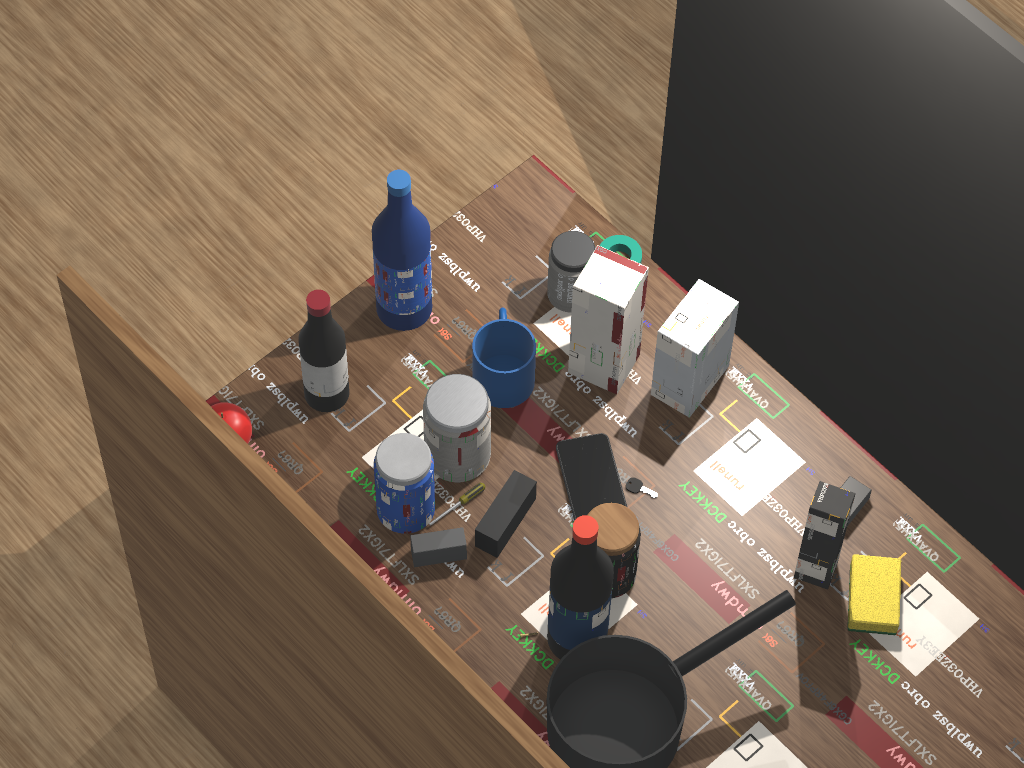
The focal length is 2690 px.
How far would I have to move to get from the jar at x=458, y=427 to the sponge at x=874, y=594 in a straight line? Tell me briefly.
Roughly 1.9 feet in a straight line.

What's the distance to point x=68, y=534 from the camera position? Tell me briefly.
About 13.9 feet.

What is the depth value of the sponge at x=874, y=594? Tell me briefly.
Around 11.1 feet.

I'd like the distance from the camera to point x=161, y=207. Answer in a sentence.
It's roughly 14.9 feet from the lens.

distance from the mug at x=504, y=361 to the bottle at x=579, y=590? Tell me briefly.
~1.6 feet

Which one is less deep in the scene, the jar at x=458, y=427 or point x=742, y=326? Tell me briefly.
Going with the jar at x=458, y=427.

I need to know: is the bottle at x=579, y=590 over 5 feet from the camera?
Yes

